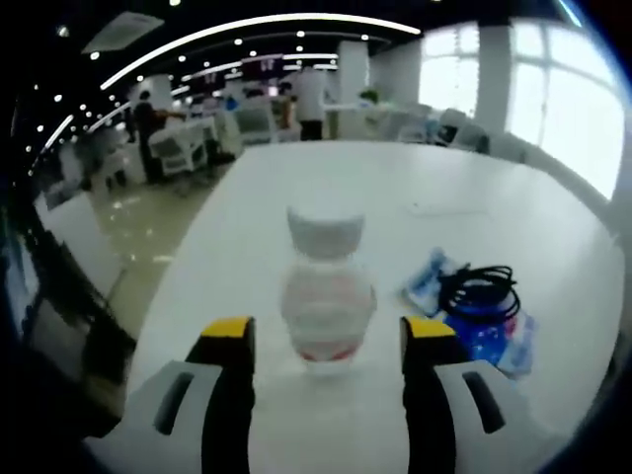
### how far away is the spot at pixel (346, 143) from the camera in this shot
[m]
I'd say 0.829 metres.

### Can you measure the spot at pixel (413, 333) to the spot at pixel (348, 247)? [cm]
5.2 centimetres or so.

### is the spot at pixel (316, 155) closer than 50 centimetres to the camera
No.

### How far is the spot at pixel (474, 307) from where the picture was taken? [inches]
6.9 inches from the camera.

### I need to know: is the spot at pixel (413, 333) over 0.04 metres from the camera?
Yes.

